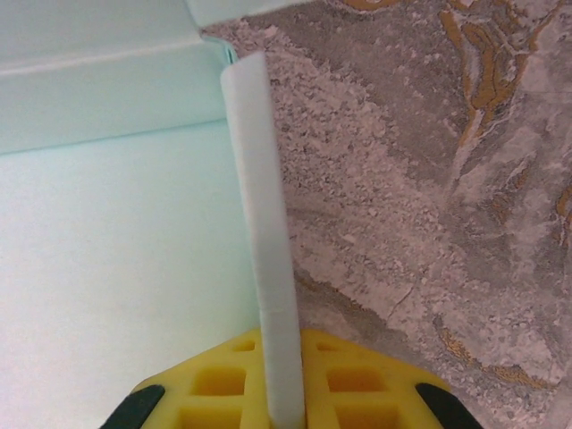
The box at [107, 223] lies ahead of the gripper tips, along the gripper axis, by 0.013 m.
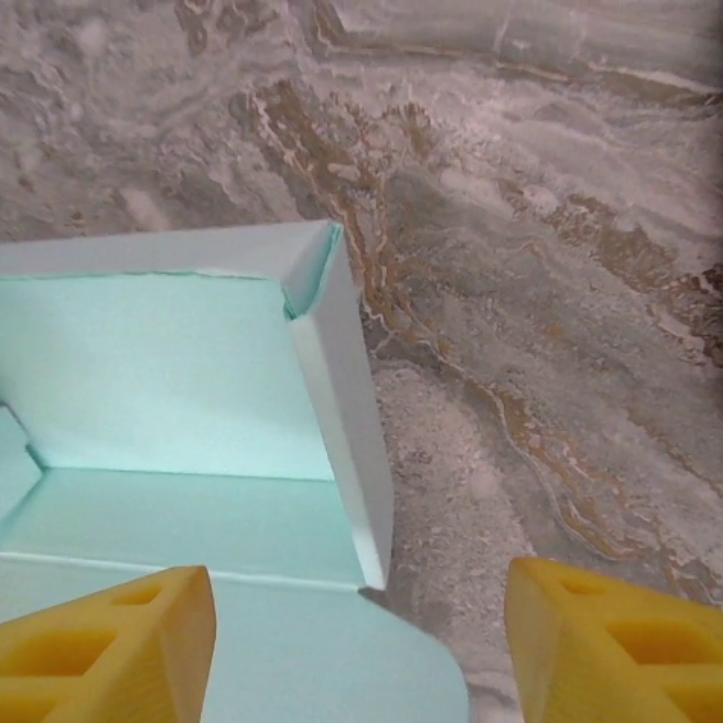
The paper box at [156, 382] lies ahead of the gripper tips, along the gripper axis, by 0.104 m.
